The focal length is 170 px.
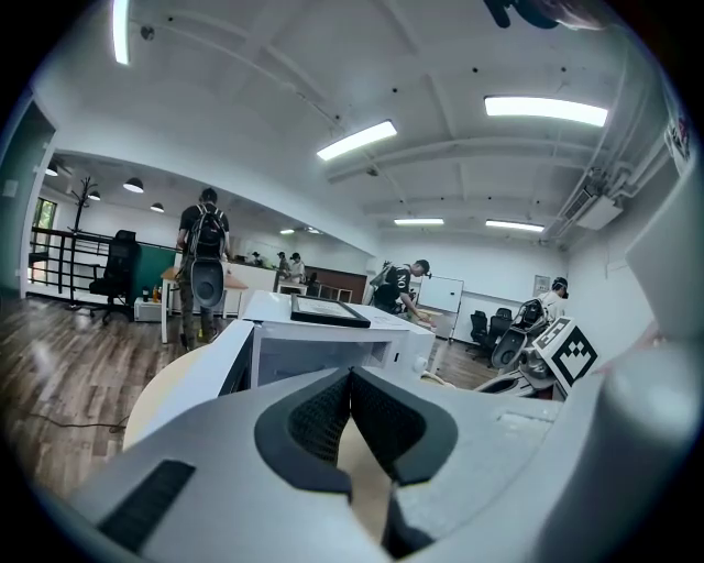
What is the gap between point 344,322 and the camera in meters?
0.314

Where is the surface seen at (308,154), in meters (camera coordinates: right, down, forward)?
(-0.929, -2.792, 2.990)

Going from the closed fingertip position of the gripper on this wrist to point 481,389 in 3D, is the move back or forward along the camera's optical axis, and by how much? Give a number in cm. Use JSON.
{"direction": "forward", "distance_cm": 8.1}

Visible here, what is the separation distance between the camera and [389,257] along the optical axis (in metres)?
5.793

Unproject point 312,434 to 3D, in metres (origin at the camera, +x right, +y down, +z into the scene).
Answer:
(-0.019, 0.074, 0.064)

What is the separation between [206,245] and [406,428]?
1789 millimetres

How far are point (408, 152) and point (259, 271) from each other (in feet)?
11.514

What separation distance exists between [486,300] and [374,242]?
4.028m

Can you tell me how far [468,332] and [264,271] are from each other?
17.577 feet

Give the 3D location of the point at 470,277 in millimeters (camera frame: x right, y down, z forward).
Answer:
(3444, -179, 4240)

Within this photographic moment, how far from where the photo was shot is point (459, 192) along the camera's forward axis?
10.360 feet

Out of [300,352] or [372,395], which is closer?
[372,395]

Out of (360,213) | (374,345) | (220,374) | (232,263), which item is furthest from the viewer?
(360,213)

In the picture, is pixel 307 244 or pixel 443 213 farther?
pixel 307 244

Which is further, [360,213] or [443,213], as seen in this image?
[360,213]

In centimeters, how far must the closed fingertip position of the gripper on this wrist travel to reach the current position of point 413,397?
4.8

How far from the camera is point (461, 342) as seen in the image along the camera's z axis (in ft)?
13.586

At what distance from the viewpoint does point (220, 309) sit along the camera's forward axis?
240.4 cm

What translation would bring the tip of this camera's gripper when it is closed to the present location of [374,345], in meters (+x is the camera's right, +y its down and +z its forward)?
(0.053, 0.114, 0.318)

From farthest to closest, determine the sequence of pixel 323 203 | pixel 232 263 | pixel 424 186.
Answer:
pixel 323 203
pixel 424 186
pixel 232 263

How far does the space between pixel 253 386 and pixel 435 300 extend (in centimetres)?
524.0

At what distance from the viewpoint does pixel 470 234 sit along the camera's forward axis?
4.325m

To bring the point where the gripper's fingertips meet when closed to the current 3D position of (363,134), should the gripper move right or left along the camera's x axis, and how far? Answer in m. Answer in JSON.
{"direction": "right", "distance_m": 0.137}

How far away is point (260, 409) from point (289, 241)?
16.645 feet

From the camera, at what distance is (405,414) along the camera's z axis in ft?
0.197

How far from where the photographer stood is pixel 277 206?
305.4cm

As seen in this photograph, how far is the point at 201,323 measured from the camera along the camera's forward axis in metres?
1.402
